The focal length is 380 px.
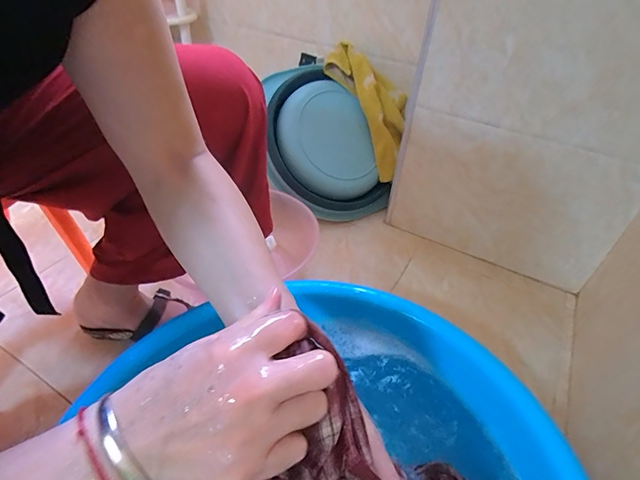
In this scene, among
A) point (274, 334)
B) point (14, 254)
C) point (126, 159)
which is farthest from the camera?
point (14, 254)

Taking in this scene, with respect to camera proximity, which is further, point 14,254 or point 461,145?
point 461,145

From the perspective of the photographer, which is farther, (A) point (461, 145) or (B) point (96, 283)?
(A) point (461, 145)

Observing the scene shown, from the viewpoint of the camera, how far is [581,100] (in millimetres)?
569

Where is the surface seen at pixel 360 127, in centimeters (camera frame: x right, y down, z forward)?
(9.2, -25.5, 86.5)

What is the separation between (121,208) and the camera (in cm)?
47.1

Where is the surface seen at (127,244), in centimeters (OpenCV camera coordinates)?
(-24.0, 0.5, 47.5)

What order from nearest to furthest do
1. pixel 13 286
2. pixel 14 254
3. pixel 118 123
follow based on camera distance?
pixel 118 123 < pixel 14 254 < pixel 13 286

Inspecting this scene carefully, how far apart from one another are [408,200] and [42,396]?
73.6 centimetres

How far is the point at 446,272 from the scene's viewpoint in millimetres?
779

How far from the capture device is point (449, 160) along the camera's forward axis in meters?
0.735

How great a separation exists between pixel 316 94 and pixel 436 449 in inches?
27.70

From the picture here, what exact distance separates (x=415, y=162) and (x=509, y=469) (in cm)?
55.6

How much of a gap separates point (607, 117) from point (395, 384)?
51.2 centimetres

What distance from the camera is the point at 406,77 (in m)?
0.907

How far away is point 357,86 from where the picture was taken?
0.852m

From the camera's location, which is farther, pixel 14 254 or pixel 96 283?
pixel 96 283

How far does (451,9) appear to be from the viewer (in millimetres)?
586

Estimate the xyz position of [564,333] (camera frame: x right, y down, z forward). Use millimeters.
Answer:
(442, 169, 690)

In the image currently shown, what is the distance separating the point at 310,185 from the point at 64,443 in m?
0.674

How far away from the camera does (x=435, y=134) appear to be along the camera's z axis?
72.2 centimetres

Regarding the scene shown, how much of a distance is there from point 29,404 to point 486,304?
0.759 m

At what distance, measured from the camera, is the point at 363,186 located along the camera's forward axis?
0.876 meters
